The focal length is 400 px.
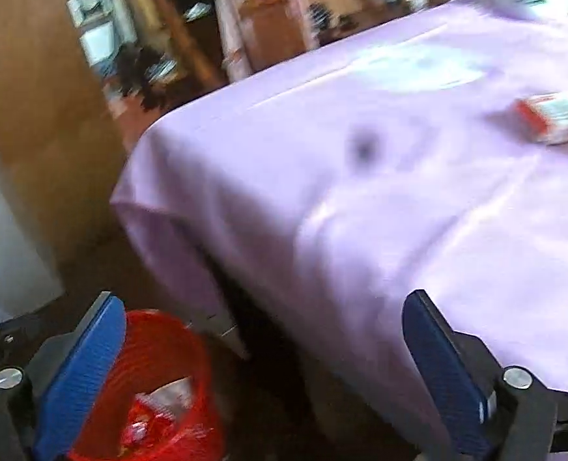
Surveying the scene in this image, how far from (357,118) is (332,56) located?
0.582 feet

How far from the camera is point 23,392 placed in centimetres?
6.8

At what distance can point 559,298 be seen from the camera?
0.507 ft

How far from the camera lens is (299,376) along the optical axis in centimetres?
72.8

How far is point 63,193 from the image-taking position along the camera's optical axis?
5.105 ft

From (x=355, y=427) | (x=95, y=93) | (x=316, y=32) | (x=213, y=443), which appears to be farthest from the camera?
(x=316, y=32)

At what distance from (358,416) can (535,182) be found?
0.764 meters

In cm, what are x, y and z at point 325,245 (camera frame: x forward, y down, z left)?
(22.1, 0.8, -2.3)

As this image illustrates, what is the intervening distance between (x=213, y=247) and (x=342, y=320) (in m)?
0.135

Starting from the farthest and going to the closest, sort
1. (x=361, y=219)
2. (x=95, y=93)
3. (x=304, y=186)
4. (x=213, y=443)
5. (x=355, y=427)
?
(x=95, y=93) > (x=355, y=427) > (x=213, y=443) > (x=304, y=186) > (x=361, y=219)

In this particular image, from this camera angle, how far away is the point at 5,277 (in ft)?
3.932

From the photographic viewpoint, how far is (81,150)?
1540 mm

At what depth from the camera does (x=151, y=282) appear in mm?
1391

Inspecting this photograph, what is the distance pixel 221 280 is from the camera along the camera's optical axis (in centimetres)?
55.5

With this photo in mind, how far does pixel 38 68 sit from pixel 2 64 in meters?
0.155

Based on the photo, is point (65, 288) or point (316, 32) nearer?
point (65, 288)

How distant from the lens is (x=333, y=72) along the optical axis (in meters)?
0.429

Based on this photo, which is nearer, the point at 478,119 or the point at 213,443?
the point at 478,119

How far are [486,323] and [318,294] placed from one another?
95 millimetres

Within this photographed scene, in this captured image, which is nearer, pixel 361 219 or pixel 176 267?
pixel 361 219

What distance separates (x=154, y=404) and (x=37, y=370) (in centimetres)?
44.4

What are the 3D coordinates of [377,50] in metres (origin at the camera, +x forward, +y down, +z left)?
(0.464, -0.226, -0.122)

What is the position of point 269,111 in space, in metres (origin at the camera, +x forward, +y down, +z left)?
(0.369, -0.113, 0.014)
